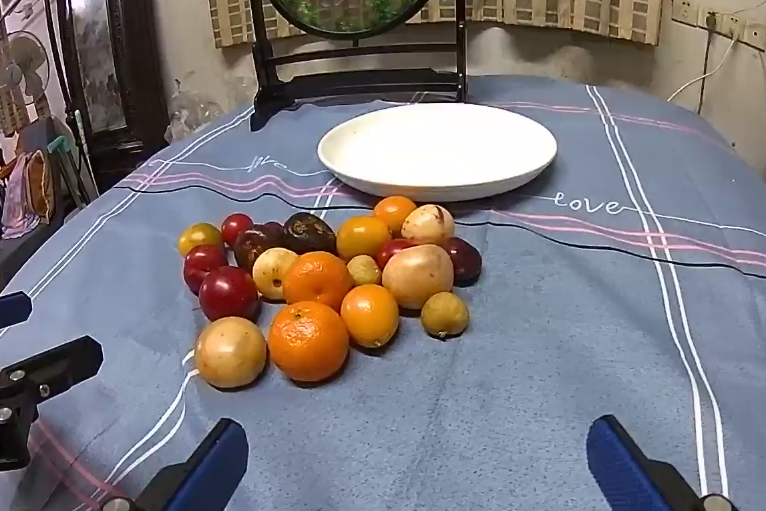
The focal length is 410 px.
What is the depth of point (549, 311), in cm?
25.9
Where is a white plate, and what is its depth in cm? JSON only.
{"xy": [429, 151], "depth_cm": 45.4}
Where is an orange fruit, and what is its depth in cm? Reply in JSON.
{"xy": [306, 338], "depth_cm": 21.2}
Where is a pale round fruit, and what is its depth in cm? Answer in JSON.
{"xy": [232, 347], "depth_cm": 21.8}
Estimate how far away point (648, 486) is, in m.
0.071
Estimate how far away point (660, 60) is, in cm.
90.9
